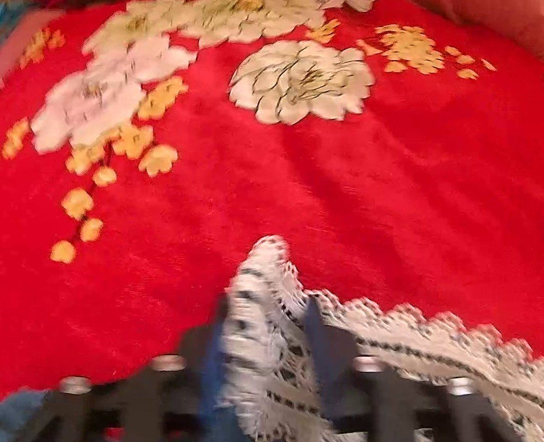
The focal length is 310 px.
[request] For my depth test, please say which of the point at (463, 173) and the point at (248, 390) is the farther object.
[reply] The point at (463, 173).
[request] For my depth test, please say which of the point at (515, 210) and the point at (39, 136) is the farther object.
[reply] The point at (39, 136).
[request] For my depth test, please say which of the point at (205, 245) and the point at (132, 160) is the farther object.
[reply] The point at (132, 160).
